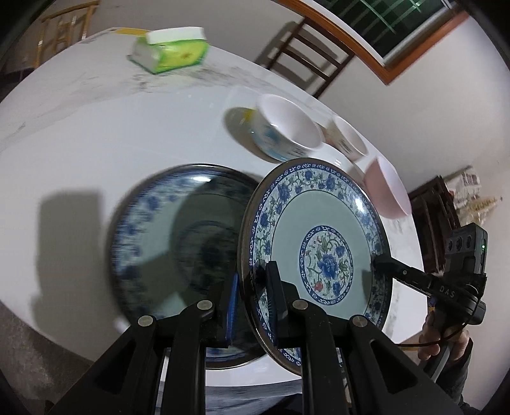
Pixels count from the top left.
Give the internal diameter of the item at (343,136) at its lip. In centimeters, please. 11 cm
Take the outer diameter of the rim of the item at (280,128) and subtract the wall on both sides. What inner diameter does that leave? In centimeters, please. 11 cm
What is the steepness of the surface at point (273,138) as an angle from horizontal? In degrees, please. 82°
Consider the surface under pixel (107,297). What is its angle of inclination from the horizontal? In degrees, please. 0°
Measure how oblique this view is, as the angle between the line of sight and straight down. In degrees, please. 39°
